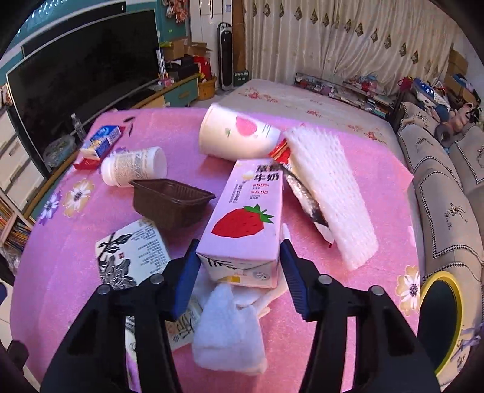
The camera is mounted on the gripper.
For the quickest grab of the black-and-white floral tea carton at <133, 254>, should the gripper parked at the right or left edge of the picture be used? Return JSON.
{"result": "left"}
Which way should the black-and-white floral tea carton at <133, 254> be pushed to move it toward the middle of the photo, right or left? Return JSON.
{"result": "right"}
